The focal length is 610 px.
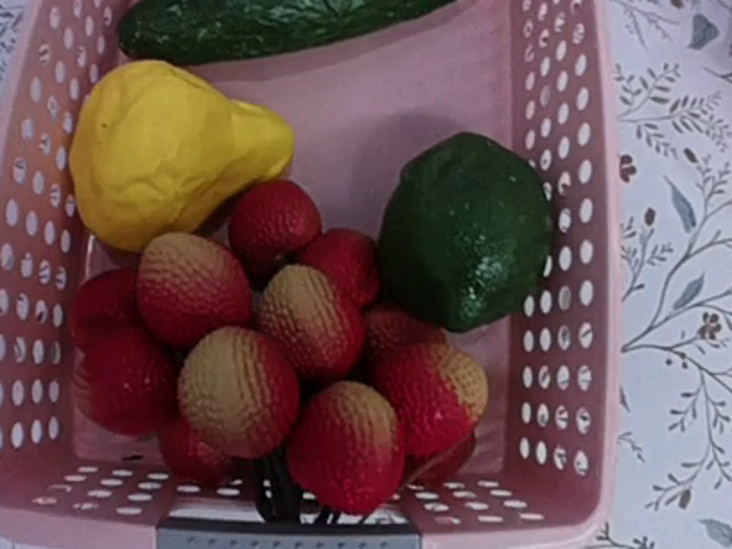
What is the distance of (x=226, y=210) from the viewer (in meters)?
0.243

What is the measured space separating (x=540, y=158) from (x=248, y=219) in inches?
4.79

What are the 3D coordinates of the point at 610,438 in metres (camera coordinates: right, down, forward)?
(0.078, 0.052, 0.180)

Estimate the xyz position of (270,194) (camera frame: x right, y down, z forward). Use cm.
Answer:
(-3.6, -3.0, 22.8)

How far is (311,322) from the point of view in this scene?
0.616ft

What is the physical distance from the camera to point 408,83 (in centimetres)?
28.1

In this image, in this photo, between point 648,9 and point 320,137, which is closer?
point 320,137

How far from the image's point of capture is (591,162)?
20.6 cm

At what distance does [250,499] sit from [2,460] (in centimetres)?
8.7

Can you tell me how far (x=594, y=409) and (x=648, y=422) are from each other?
10.7cm

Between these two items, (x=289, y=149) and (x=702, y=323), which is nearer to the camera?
(x=289, y=149)

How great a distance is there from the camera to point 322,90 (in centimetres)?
27.5

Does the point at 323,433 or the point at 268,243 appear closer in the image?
the point at 323,433

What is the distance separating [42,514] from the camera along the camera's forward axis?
15.6cm

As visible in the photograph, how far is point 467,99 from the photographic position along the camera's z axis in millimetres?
283

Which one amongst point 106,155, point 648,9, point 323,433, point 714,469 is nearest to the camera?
point 323,433

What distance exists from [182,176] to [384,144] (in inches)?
4.12

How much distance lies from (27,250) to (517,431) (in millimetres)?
204

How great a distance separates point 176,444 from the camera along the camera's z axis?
19.9 centimetres

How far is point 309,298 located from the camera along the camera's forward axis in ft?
0.623

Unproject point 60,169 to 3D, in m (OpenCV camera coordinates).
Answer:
(-0.118, -0.042, 0.215)

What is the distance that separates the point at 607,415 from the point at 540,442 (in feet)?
0.161

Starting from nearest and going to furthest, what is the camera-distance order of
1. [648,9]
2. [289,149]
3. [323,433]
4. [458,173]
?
1. [323,433]
2. [458,173]
3. [289,149]
4. [648,9]
